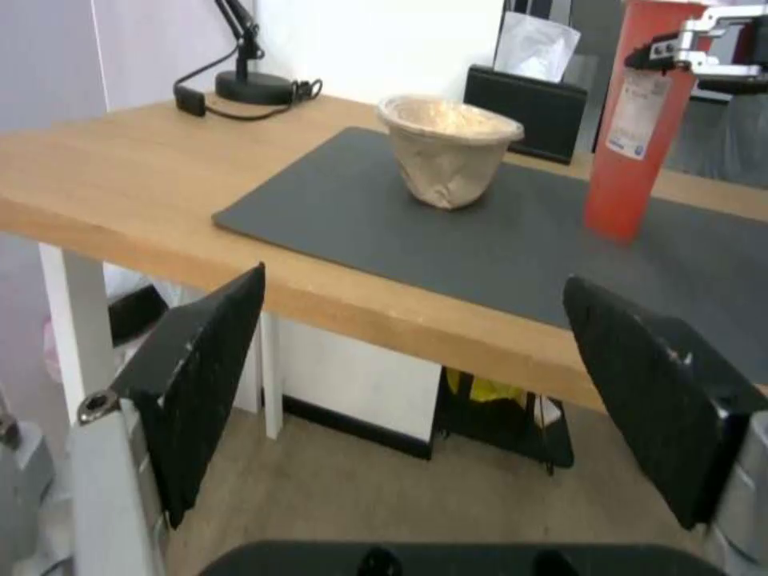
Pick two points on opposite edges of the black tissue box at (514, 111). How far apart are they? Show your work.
Actual span: about 19.7 cm
Opposite edges: (464, 99), (579, 127)
Span in pixels = sqrt((579 - 464)^2 + (127 - 99)^2) = 118 px
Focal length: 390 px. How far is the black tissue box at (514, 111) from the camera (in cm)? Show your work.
Distance = focal length * actual span / span in pixels = 390 * 19.7 / 118 = 65.1 cm
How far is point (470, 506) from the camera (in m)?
1.116
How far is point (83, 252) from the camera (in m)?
0.306
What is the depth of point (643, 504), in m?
1.186
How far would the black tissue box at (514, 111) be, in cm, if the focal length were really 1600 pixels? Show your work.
Distance = focal length * actual span / span in pixels = 1600 * 19.7 / 118 = 267.1 cm
